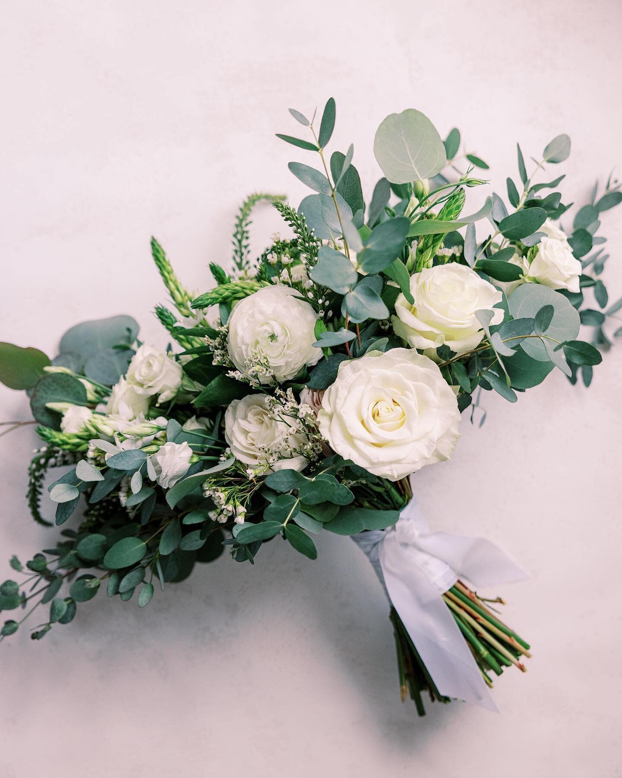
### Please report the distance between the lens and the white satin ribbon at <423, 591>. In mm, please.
I'd estimate 575 mm.

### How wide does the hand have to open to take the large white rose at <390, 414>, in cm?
8.3 cm wide.

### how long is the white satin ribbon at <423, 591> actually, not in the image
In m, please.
That's around 0.171 m.

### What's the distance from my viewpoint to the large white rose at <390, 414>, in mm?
I'd say 451 mm.

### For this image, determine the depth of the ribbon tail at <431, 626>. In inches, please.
Its depth is about 22.6 in.

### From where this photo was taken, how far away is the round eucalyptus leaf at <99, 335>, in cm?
Looks like 64.2 cm.

